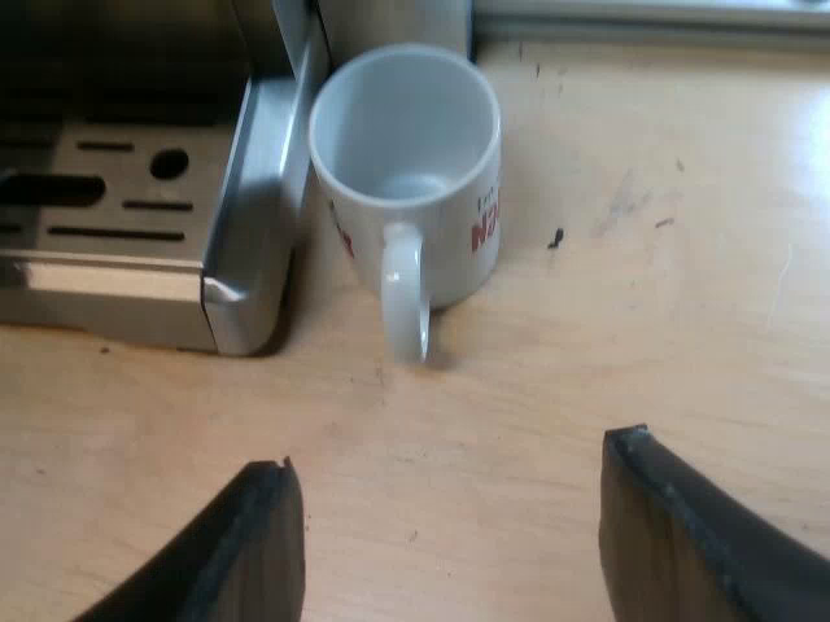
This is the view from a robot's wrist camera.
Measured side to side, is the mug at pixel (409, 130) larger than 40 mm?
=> Yep.
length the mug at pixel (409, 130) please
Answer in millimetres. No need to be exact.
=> 138 mm.
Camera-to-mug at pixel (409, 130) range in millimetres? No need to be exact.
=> 379 mm.
